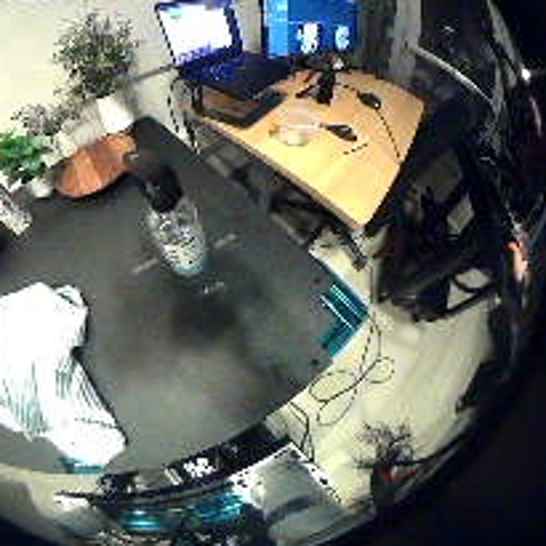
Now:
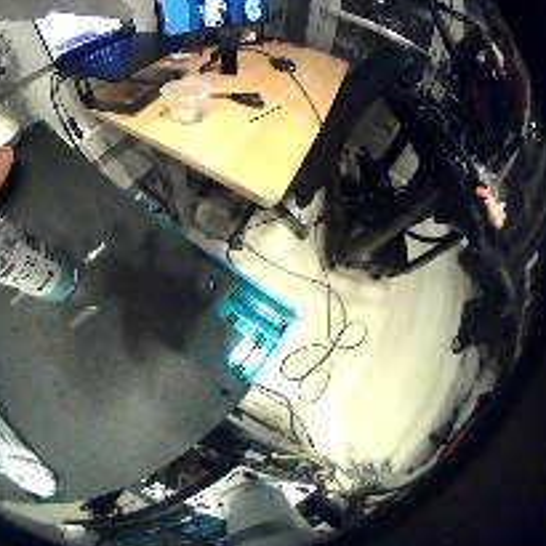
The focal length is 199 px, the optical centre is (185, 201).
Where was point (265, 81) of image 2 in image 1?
[355, 115]
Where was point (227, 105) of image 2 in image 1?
[326, 135]
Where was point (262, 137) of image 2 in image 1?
[354, 168]
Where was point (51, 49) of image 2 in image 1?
[177, 56]
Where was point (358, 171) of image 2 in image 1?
[421, 212]
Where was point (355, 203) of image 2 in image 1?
[413, 242]
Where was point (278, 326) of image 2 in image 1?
[354, 321]
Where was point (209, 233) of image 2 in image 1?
hidden
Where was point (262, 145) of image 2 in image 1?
[355, 176]
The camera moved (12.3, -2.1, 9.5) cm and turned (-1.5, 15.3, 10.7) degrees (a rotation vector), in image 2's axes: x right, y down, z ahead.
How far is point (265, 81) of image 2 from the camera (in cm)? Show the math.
Match in image 1: (355, 115)
Lens distortion: too large to triangulate
Depth by eye ≈ 60.9 cm
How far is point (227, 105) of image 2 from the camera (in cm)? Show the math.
Match in image 1: (326, 135)
Lens distortion: too large to triangulate
Depth by eye ≈ 51.3 cm
